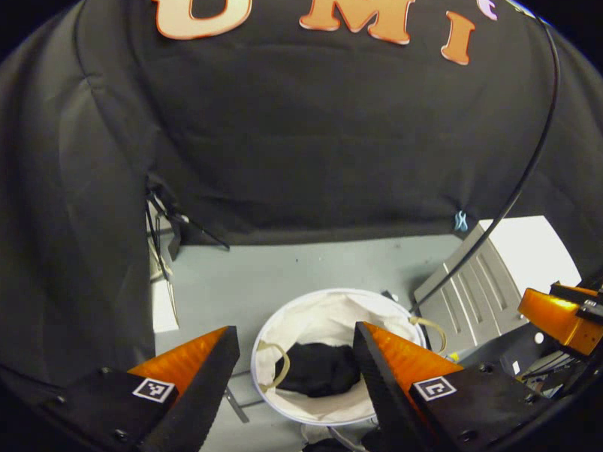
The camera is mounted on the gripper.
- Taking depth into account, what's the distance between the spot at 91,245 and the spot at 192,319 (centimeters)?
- 52.0 cm
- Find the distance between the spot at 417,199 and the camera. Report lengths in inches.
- 40.5 in
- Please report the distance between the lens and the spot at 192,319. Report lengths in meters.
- 0.830 m
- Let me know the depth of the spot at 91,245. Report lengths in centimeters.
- 50.9 cm
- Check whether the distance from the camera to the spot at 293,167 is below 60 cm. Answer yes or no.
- no
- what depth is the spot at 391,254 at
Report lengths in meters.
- 1.188 m
